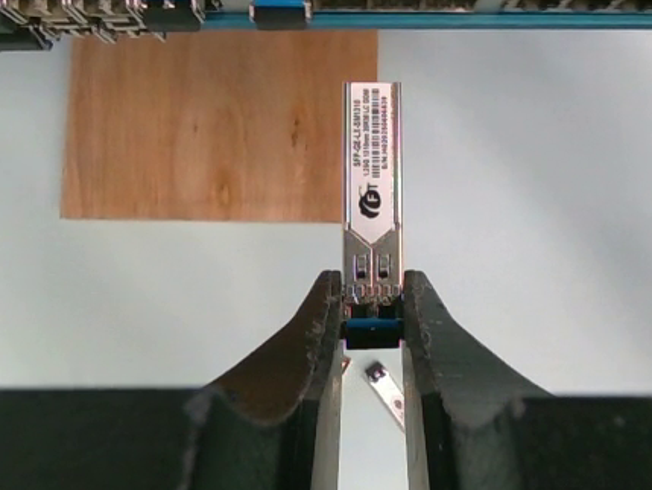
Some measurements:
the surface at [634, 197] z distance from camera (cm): 43.3
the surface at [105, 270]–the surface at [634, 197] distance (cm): 39.4
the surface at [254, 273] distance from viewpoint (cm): 43.3
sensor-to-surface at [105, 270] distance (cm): 43.5
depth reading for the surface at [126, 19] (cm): 14.4
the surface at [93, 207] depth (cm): 43.0
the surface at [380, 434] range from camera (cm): 43.0
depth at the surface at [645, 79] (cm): 43.5
